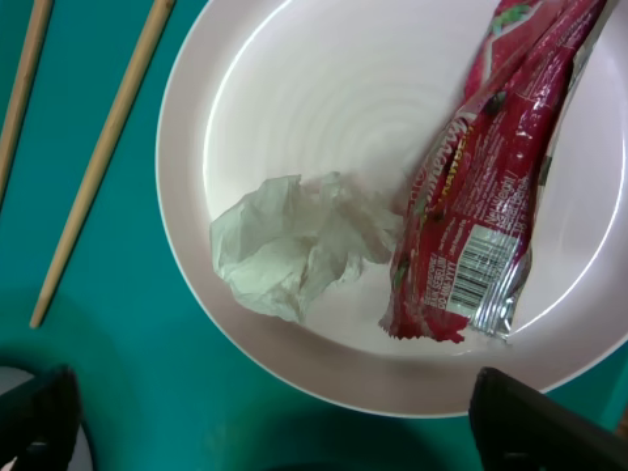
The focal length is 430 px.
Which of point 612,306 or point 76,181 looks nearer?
point 612,306

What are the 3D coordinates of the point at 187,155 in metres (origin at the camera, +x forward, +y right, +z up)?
(0.174, -0.053, 0.034)

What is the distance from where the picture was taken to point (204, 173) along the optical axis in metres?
0.178

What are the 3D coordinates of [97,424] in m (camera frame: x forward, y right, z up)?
(0.203, -0.109, -0.095)

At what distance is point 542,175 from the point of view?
15.0 centimetres

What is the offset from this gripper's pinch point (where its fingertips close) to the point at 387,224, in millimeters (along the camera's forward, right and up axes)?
(61, 36, 38)

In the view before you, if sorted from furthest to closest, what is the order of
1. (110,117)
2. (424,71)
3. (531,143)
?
1. (110,117)
2. (424,71)
3. (531,143)

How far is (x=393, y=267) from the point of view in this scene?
15.6cm

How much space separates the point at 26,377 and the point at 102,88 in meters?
0.149

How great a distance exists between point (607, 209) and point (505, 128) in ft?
0.159

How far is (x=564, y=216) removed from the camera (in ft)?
0.524

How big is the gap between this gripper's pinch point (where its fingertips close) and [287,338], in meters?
0.080

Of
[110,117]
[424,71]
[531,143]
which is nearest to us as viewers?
[531,143]

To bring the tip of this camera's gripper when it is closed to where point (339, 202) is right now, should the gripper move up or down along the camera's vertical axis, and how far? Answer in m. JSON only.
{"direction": "up", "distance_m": 0.046}

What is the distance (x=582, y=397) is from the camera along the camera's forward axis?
160mm

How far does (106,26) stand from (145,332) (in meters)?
0.150

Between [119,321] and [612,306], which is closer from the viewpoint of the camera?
[612,306]

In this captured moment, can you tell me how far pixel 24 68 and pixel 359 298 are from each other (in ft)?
0.657

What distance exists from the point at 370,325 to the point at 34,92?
0.202 m

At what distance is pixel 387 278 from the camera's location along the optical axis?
172mm

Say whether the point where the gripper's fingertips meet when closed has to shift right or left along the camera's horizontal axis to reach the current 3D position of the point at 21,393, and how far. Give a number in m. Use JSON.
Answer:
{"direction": "left", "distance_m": 0.043}

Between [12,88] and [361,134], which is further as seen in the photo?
[12,88]

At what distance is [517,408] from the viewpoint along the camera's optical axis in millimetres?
81

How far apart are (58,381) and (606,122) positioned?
0.184 meters

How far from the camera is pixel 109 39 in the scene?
0.643 ft

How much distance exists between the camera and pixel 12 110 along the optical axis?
0.203 meters

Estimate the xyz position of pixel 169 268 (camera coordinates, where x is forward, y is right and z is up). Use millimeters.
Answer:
(194, -68, -16)
